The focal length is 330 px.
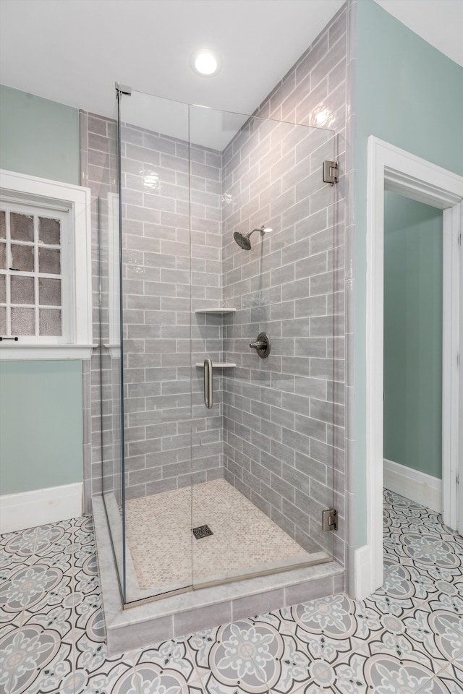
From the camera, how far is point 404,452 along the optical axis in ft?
7.82

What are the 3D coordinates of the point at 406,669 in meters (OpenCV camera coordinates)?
(0.58, 1.08, 1.10)

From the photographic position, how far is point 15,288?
2.07 metres

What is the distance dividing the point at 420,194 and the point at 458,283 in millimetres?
584

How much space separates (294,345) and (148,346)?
70 cm

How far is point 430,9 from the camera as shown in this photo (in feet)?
4.94

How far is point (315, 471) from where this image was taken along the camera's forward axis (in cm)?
158

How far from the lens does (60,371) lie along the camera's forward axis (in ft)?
6.97

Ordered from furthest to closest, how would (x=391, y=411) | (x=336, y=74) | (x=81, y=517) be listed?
(x=391, y=411)
(x=81, y=517)
(x=336, y=74)

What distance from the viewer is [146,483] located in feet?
4.85

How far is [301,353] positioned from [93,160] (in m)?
1.85

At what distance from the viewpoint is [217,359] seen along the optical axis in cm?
159

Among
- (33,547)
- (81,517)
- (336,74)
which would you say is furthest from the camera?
(81,517)

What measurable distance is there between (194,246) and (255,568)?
4.82 ft

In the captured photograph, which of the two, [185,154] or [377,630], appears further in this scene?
[185,154]

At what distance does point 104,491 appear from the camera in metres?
2.16

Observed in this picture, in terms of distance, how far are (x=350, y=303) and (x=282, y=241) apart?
1.60 ft

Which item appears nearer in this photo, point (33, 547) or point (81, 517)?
point (33, 547)

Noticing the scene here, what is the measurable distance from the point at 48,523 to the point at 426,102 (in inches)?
126

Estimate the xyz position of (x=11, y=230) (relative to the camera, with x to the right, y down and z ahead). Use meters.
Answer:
(-1.37, -0.73, 2.07)

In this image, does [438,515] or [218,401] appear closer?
[218,401]

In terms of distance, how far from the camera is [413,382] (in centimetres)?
234

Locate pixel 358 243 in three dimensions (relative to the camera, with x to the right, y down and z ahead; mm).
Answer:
(551, -451, 1436)
